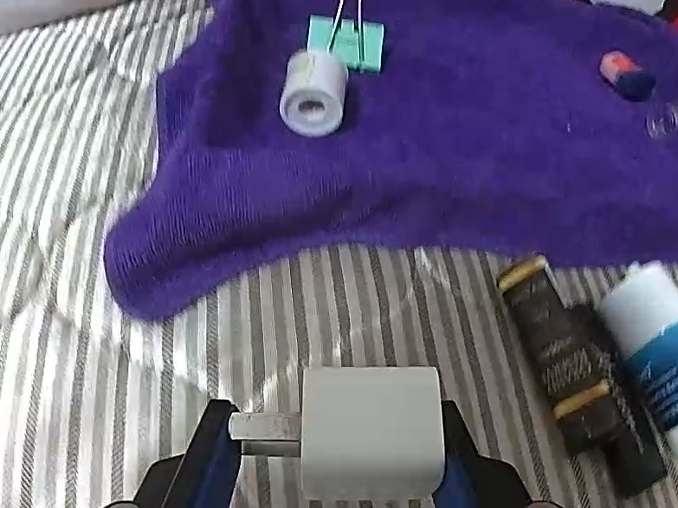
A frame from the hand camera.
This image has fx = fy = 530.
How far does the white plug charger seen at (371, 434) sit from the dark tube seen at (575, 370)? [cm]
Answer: 11.2 cm.
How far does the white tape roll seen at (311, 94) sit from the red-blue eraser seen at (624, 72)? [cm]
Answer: 23.1 cm.
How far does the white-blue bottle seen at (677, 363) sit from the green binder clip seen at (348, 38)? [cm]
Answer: 22.6 cm.
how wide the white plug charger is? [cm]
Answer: 2.7 cm.
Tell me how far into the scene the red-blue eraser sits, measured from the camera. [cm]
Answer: 30.1 cm.
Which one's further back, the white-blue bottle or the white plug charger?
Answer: The white-blue bottle.
